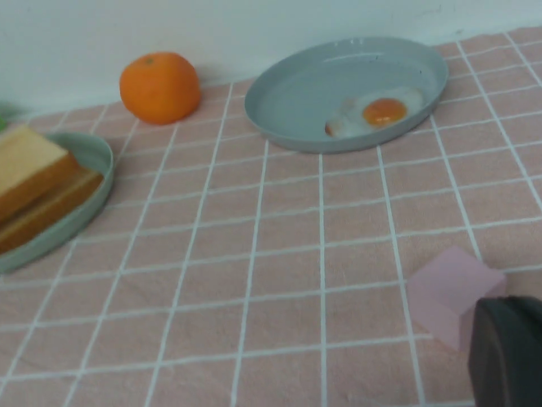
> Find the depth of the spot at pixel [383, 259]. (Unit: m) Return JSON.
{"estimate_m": 0.318}
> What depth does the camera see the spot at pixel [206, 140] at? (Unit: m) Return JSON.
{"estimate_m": 0.485}
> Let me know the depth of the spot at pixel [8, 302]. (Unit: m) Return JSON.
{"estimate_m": 0.371}
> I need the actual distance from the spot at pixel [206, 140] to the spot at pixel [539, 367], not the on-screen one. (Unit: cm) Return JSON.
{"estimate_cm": 42.5}
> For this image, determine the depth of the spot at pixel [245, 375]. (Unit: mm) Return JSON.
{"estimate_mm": 278}
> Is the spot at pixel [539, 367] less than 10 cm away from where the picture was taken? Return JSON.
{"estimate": true}
